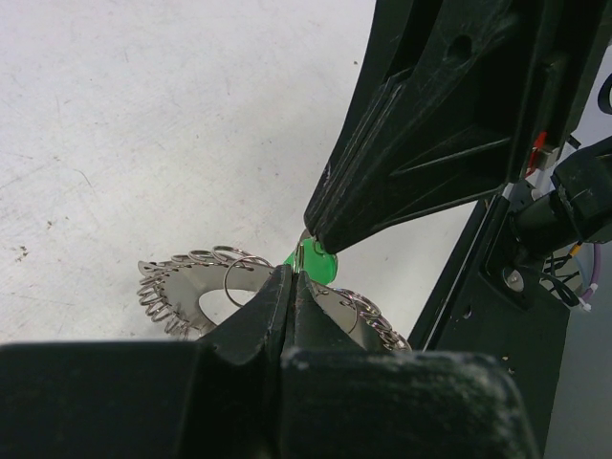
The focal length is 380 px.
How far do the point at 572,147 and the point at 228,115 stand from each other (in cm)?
58.7

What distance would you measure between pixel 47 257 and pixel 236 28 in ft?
1.096

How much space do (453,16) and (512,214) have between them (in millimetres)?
418

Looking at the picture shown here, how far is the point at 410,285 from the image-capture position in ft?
1.213

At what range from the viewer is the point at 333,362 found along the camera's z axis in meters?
0.032

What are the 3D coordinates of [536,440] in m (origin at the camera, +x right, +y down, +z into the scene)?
(0.213, 0.189, 0.339)

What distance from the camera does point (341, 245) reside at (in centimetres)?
14.5

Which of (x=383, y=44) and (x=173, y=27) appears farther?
(x=173, y=27)

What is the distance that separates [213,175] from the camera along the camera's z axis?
13.29 inches

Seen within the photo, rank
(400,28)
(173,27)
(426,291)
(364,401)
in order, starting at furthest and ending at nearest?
(173,27) > (426,291) > (400,28) > (364,401)

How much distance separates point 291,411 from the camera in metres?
0.031

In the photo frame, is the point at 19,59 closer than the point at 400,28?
No

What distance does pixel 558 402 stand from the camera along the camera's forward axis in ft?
1.218

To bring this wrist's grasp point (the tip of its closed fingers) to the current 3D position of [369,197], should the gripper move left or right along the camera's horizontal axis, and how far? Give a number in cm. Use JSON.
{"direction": "right", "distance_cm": 2.8}

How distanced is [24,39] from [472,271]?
19.17 inches

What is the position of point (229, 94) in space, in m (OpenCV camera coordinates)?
(-0.077, -0.145, 0.390)

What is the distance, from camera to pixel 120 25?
37.6 cm

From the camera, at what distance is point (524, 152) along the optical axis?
13.6cm

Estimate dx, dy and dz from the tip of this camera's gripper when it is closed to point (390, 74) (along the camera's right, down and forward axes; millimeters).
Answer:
(35, -73, -18)

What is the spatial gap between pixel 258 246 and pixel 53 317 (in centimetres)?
15.5

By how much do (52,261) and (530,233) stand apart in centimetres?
47.1

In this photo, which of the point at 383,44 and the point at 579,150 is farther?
the point at 579,150

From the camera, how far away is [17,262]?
24.8 centimetres

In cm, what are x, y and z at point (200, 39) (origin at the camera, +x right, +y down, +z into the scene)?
(-11.4, -21.3, 41.0)

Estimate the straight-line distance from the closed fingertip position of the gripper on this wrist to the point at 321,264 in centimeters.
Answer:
1.3

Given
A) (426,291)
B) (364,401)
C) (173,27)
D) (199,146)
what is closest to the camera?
(364,401)

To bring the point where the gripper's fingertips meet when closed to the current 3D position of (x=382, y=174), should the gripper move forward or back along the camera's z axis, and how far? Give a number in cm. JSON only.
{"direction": "back", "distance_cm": 1.9}
